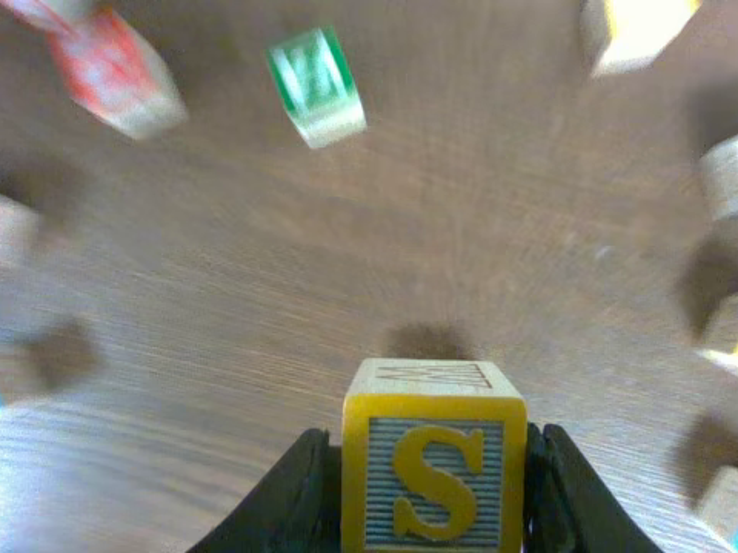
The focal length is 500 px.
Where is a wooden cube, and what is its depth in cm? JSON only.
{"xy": [631, 28], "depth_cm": 20.0}
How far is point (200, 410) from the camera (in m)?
0.224
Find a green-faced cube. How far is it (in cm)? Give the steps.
Position in the image: (309, 69)
Opposite edges: (296, 36), (338, 139)
Apparent size = sqrt((338 - 296)**2 + (139 - 36)**2) = 111 px
Actual size ~ 4.6 cm
Distance = focal length * actual size / apparent size = 500 * 4.6 / 111 = 20.7 cm
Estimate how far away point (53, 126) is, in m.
0.228
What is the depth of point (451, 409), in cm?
8.0
